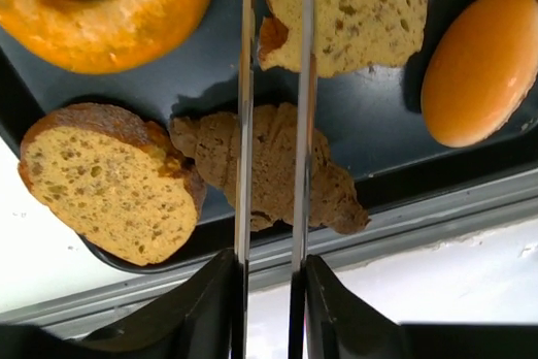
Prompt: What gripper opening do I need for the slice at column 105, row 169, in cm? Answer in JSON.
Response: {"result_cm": 7.4}

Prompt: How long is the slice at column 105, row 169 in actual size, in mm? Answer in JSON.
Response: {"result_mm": 105}

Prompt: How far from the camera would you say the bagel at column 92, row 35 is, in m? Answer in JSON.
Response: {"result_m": 0.175}

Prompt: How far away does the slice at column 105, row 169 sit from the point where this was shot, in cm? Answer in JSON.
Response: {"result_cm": 22.0}

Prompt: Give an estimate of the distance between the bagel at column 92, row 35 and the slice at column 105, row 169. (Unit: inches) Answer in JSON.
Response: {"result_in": 2.8}

